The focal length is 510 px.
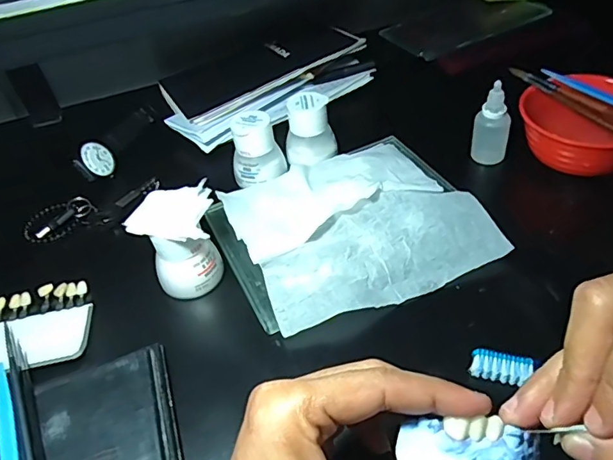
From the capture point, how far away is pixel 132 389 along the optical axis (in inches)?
12.42

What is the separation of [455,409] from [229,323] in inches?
8.53

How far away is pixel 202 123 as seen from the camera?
513 millimetres

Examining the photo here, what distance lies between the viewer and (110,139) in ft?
1.755

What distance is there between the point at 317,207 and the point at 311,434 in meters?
0.237

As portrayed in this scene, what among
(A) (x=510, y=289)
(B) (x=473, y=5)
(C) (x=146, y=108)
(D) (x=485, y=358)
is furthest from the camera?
(B) (x=473, y=5)

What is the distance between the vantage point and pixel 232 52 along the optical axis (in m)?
0.613

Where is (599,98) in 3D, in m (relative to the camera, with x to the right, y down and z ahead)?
(0.246, -0.110, 0.423)

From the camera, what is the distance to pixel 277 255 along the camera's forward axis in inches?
15.03

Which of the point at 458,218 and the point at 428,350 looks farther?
the point at 458,218

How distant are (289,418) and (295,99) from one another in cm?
33.3

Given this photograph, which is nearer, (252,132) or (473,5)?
(252,132)

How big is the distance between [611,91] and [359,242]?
255 millimetres

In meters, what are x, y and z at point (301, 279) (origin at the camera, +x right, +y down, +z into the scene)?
(-0.004, 0.037, 0.378)

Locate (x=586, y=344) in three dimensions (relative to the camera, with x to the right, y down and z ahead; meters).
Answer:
(0.106, 0.043, 0.191)

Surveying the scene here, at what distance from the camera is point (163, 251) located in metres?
0.371

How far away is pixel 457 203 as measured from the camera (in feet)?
1.297

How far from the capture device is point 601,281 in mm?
193

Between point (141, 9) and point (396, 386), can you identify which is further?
point (141, 9)

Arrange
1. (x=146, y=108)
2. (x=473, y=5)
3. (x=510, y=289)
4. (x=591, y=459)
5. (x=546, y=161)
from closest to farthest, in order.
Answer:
(x=591, y=459)
(x=510, y=289)
(x=546, y=161)
(x=146, y=108)
(x=473, y=5)

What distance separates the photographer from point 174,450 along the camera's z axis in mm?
296

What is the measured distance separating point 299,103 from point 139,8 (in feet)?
0.868

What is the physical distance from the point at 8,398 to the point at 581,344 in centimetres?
32.1
